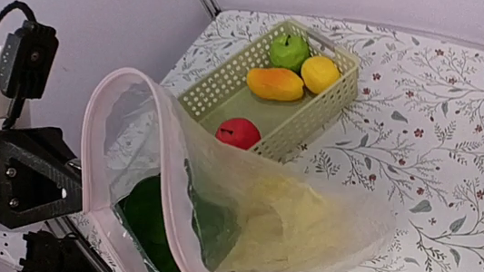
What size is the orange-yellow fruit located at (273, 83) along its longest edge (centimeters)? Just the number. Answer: 10.5
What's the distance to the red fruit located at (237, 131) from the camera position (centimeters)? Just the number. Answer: 50.1
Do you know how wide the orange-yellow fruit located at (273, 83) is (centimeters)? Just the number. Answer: 6.0
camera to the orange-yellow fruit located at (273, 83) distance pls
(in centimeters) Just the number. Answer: 55.5
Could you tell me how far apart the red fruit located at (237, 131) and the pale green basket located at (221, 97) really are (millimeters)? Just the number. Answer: 149
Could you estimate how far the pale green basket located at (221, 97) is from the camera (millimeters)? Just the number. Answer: 629
